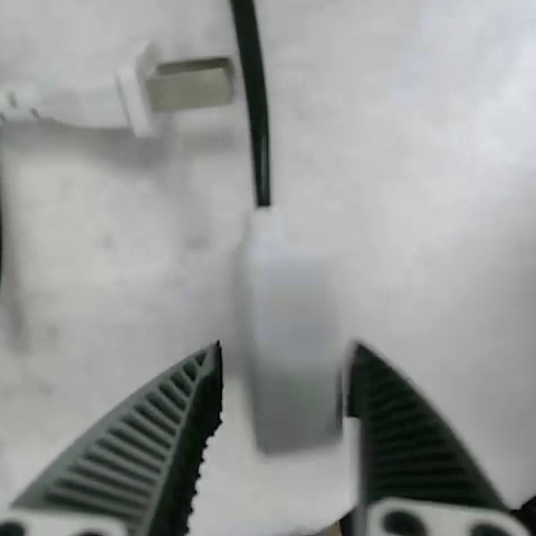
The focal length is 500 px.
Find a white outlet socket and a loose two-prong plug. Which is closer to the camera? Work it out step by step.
White outlet socket: pixel (287, 303), depth ~ 12.1 cm
Loose two-prong plug: pixel (109, 101), depth ~ 9.4 cm
Comparison: 9.4 < 12.1
Answer: loose two-prong plug
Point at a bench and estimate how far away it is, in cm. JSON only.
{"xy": [477, 168], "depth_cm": 11.9}
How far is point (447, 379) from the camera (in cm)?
15.2
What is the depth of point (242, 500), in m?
0.180
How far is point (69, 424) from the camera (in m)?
0.159
